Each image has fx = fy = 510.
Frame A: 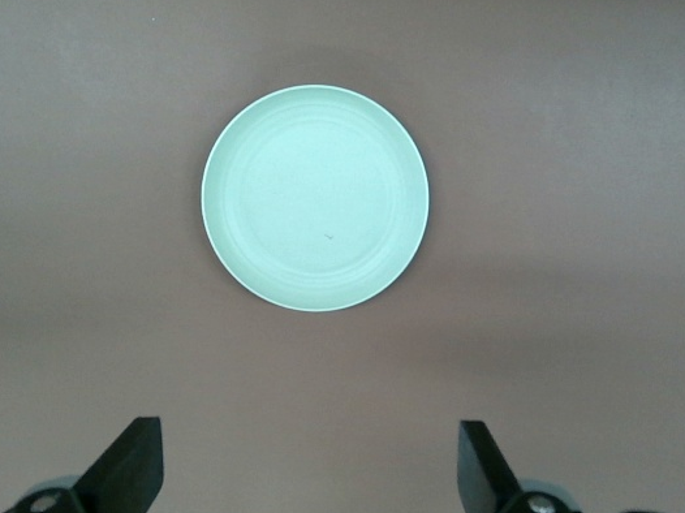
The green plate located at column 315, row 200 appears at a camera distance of 50.9 cm.
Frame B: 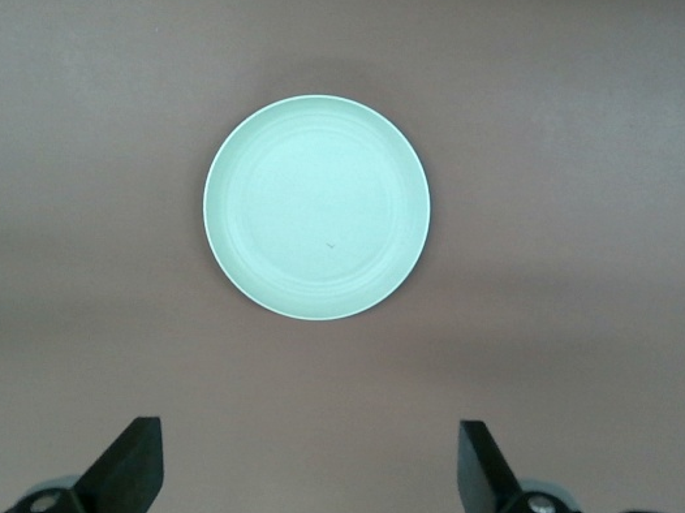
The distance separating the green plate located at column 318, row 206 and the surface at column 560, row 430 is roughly 36.7 cm.
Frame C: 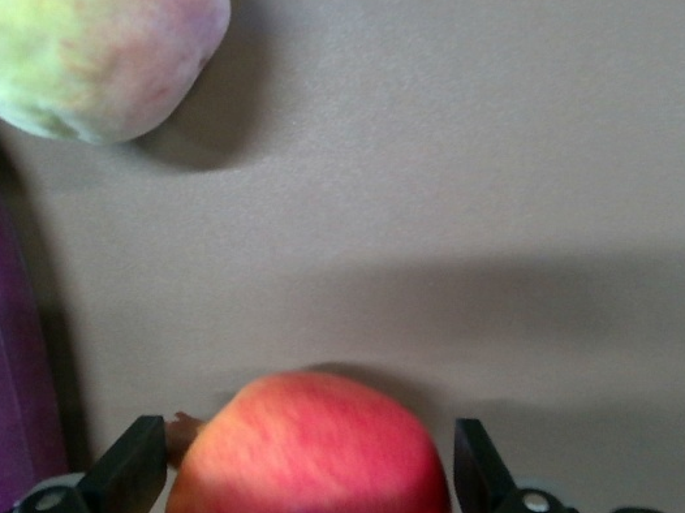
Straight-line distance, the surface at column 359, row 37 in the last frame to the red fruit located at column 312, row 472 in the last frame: 13.1 cm.
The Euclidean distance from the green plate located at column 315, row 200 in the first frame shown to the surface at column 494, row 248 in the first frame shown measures 19.3 cm.
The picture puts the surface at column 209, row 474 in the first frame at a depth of 57.1 cm.
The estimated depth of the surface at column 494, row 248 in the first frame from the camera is 52.7 cm.
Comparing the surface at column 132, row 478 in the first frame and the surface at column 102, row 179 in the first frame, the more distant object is the surface at column 102, row 179 in the first frame.
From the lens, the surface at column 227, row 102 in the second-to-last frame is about 50.0 cm away.
